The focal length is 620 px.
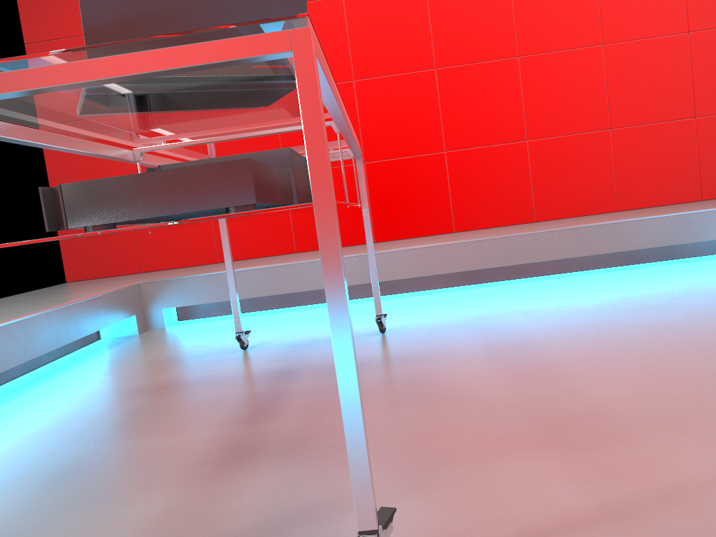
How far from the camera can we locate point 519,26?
146 inches

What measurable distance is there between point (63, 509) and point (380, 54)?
3.22 m

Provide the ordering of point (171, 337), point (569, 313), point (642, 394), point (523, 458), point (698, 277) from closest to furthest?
point (523, 458) → point (642, 394) → point (569, 313) → point (698, 277) → point (171, 337)

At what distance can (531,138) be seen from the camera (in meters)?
3.77

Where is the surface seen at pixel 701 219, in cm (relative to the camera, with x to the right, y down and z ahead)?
(166, -23, 299)

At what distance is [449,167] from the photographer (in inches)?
150

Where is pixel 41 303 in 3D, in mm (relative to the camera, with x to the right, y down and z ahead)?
(-1330, 148, 2607)

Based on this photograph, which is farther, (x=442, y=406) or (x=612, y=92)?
(x=612, y=92)

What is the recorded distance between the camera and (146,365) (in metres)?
2.29

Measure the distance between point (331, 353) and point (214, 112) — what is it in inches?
42.8

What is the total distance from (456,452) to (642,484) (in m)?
0.32

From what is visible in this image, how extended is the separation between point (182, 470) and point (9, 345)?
45.4 inches

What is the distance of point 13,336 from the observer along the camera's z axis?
6.80 ft

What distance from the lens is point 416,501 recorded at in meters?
0.97

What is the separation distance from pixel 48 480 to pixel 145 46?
96cm

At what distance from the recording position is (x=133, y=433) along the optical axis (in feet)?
4.92

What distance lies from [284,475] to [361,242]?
9.15ft

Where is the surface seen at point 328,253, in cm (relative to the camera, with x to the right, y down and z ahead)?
(-3, -2, 72)

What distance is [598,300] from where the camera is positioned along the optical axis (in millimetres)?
2399

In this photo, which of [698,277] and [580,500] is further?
[698,277]

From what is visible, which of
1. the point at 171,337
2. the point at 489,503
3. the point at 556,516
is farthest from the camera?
the point at 171,337

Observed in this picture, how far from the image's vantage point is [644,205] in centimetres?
378

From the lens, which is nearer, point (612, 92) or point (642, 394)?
point (642, 394)
